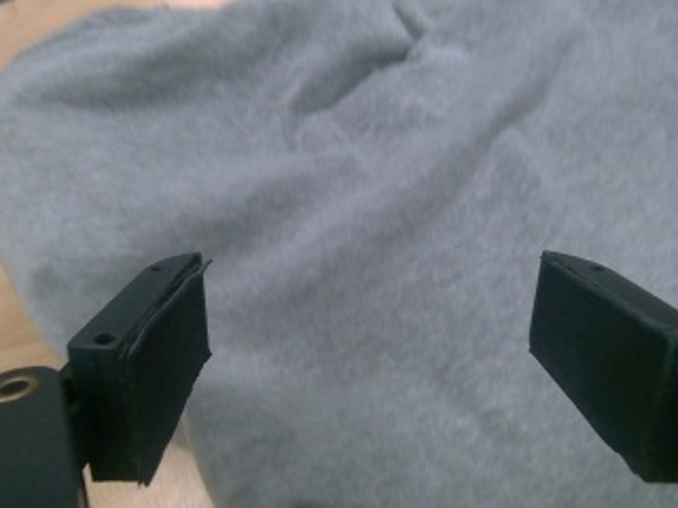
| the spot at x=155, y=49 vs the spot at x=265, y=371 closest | The spot at x=265, y=371. |
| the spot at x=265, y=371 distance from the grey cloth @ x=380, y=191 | 7.6 centimetres. |
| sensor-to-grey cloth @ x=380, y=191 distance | 17.2 centimetres. |
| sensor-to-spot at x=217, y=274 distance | 16.0 centimetres. |
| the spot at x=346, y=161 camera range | 18.7 centimetres. |
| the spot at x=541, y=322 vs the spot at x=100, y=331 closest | The spot at x=100, y=331. |
